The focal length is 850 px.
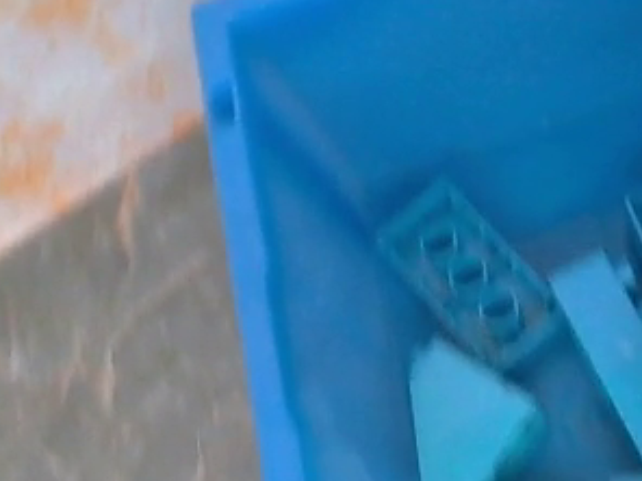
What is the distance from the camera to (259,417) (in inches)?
7.84

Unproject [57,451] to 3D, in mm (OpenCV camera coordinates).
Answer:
(-110, 88, 347)

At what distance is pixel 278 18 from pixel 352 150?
0.06 m

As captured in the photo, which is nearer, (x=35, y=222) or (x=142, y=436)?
(x=142, y=436)

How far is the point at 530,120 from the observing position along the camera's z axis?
290 mm

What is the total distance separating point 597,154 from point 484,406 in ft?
0.33

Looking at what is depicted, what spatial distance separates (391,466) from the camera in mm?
236

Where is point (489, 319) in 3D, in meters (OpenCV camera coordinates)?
(0.056, 0.026, 0.278)

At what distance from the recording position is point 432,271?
0.959 feet

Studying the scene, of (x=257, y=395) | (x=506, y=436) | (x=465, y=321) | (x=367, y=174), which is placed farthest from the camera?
(x=367, y=174)

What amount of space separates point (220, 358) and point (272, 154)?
0.12 metres

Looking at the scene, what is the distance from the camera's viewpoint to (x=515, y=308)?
0.28m

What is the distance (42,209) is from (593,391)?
25.4 centimetres

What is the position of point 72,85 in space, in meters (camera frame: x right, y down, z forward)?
(-0.098, -0.060, 0.345)

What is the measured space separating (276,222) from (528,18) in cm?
9.9

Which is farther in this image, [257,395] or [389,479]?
[389,479]

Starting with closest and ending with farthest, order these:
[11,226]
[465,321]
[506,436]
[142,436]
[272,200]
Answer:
[272,200] < [506,436] < [465,321] < [142,436] < [11,226]

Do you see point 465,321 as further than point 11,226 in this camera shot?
No

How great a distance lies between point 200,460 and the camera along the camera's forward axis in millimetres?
323

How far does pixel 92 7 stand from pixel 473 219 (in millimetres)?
158

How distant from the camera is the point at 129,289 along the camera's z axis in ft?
1.19

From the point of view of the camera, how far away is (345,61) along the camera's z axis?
26.3 cm

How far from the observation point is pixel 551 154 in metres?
0.30
